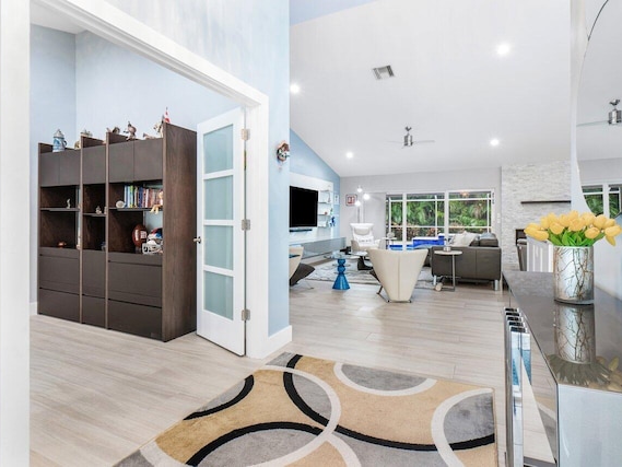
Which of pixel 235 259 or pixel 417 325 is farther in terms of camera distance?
pixel 417 325

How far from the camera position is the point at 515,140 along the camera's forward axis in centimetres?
735

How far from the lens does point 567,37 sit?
4492 mm

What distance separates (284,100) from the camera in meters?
3.05

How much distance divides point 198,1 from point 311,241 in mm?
7031

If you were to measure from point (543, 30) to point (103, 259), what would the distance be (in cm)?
616

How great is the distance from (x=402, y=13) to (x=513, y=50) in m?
1.80

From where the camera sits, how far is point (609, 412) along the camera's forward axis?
49cm

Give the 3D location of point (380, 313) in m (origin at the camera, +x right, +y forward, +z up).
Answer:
(0.83, 3.96, -0.94)

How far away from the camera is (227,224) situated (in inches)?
115

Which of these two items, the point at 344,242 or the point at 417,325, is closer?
the point at 417,325

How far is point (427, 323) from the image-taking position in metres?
3.57

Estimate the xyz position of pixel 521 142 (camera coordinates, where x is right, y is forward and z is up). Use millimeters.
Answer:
(4741, 7407, 2035)

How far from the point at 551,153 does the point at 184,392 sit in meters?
9.07

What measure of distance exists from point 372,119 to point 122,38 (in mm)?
6099

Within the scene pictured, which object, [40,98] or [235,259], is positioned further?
[40,98]

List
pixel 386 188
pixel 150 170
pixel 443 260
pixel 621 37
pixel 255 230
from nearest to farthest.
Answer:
pixel 621 37 < pixel 255 230 < pixel 150 170 < pixel 443 260 < pixel 386 188

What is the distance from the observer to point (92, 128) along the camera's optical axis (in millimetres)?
4534

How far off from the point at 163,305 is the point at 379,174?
843 centimetres

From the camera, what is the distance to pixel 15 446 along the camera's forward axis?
4.13 feet

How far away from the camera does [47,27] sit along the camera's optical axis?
4.40 m

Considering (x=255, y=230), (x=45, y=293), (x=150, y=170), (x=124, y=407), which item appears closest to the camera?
(x=124, y=407)

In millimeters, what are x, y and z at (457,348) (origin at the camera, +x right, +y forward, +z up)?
(1256, 2842, -982)
